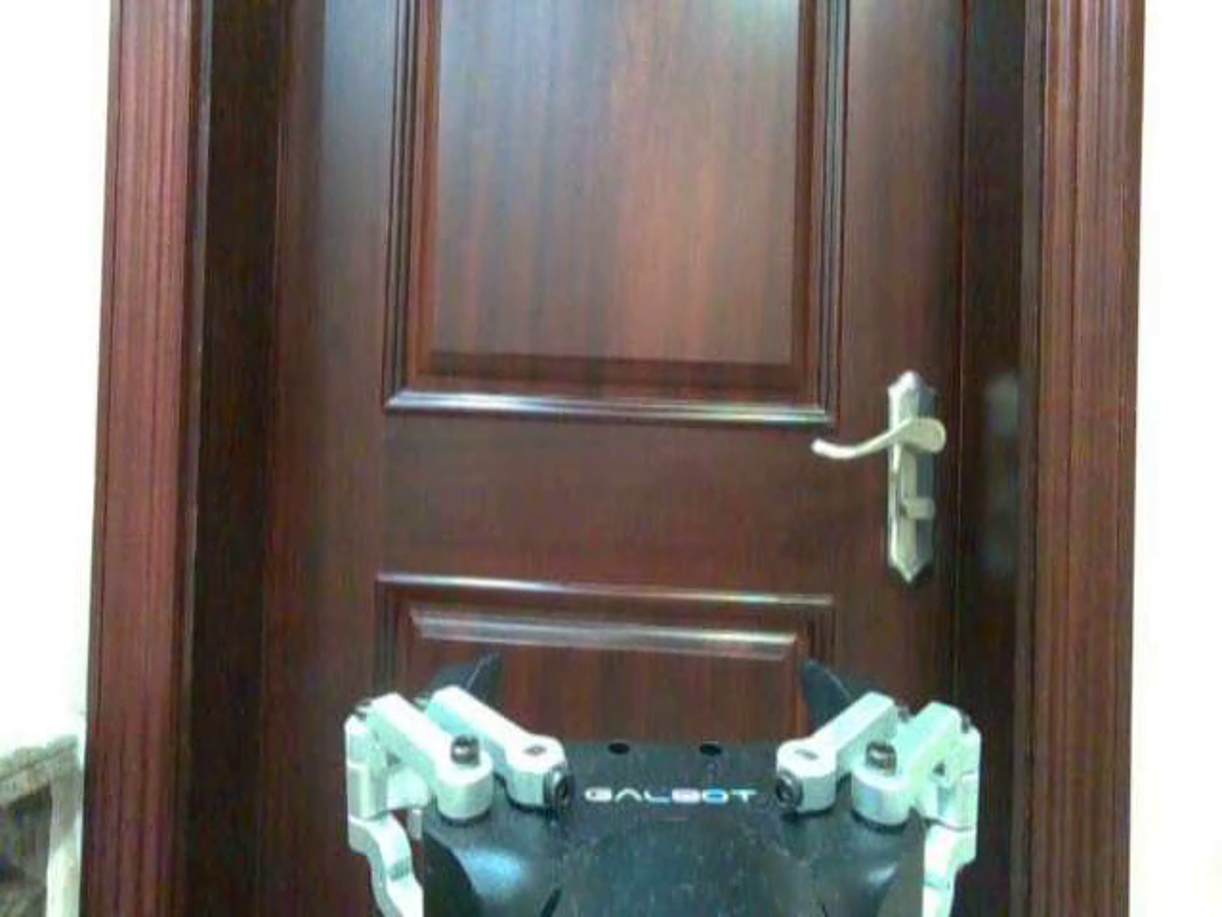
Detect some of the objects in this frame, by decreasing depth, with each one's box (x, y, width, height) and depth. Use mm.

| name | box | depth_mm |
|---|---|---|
| dark brown wooden door | [260, 0, 704, 915] | 606 |
| silver door handle | [811, 373, 136, 210] | 546 |

